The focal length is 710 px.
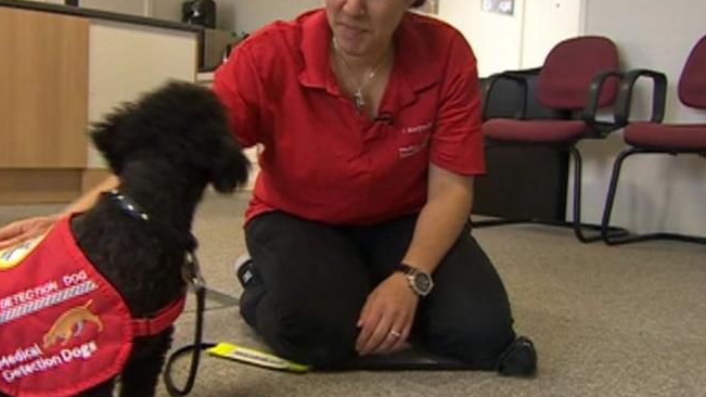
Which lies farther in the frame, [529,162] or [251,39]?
[529,162]

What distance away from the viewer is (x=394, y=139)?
1.29m

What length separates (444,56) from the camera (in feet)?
4.39

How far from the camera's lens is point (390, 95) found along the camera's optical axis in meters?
1.28

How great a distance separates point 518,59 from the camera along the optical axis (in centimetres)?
641

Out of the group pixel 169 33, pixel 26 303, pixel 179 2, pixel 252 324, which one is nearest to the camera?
pixel 26 303

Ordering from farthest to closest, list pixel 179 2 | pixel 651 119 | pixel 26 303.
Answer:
pixel 179 2, pixel 651 119, pixel 26 303

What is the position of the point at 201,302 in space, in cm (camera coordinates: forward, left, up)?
(95, 20, -14)

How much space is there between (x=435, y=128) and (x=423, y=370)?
439 mm

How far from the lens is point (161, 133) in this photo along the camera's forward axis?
2.62 ft

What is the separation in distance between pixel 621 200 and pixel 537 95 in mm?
631

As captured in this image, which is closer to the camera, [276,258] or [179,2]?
[276,258]

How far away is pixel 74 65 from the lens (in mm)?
3585

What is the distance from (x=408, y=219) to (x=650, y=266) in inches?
53.5

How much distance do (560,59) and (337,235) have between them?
230 cm

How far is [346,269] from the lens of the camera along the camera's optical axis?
1293mm

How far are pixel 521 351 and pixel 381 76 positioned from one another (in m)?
0.55

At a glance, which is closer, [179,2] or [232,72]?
[232,72]

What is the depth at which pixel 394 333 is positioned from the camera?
120 centimetres

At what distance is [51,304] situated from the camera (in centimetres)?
76

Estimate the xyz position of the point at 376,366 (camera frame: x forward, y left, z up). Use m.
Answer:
(1.26, -0.04, -0.29)

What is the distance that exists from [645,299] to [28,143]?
2904 millimetres

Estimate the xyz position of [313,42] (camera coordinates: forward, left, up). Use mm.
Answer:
(1258, 69, 276)
